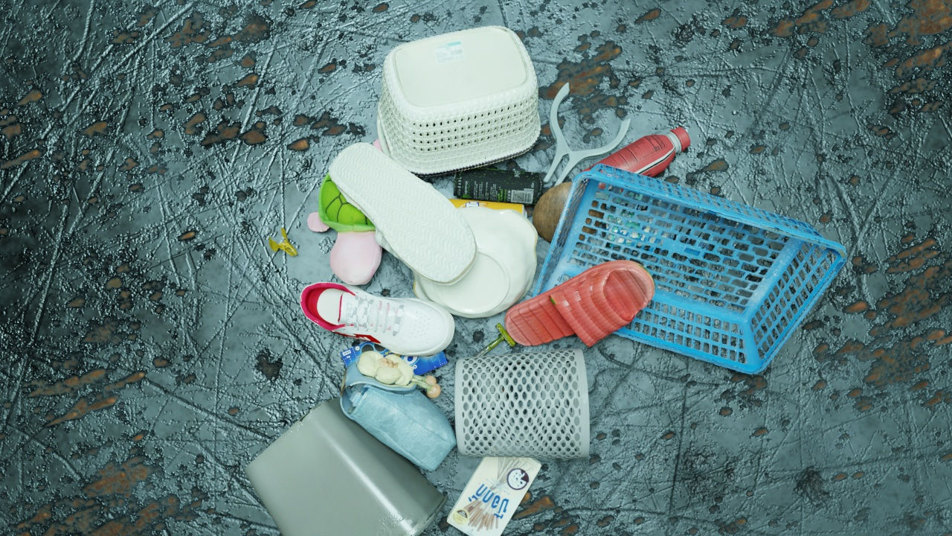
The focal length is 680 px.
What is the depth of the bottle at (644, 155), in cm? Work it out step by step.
Edges: (613, 167), (684, 128)
Real span parallel to the image plane ≈ 12.5 cm
Span in pixels = √((684 - 613)² + (167 - 128)²) = 81 px
Depth = focal length × real span / span in pixels = 680 × 12.5 / 81 = 104.9 cm
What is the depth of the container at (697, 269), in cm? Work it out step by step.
Edges: (556, 228), (814, 305)
Real span parallel to the image plane ≈ 38.5 cm
Span in pixels = √((814 - 556)² + (305 - 228)²) = 269 px
Depth = focal length × real span / span in pixels = 680 × 38.5 / 269 = 97.3 cm
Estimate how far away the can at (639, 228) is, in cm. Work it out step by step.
Edges: (606, 229), (667, 231)
Real span parallel to the image plane ≈ 9.4 cm
Span in pixels = √((667 - 606)² + (231 - 229)²) = 61 px
Depth = focal length × real span / span in pixels = 680 × 9.4 / 61 = 104.8 cm
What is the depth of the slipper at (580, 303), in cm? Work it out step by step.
Edges: (515, 341), (650, 274)
Real span parallel to the image plane ≈ 21.7 cm
Span in pixels = √((650 - 515)² + (341 - 274)²) = 151 px
Depth = focal length × real span / span in pixels = 680 × 21.7 / 151 = 97.7 cm
